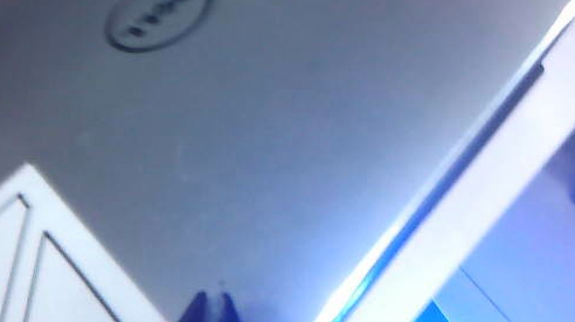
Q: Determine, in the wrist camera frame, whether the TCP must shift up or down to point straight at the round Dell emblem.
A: Move up in the image.
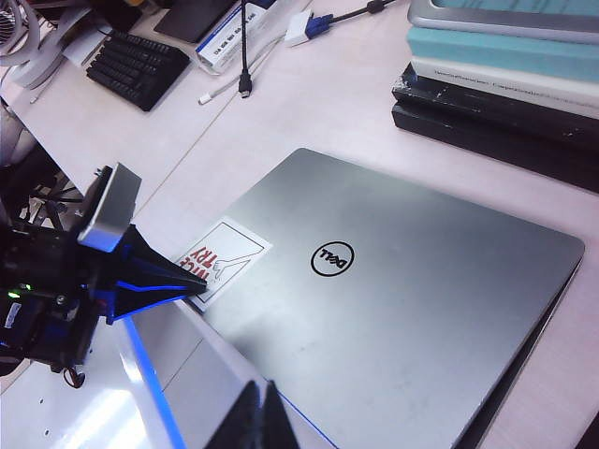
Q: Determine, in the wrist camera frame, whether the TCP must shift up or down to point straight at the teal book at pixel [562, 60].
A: Move up in the image.
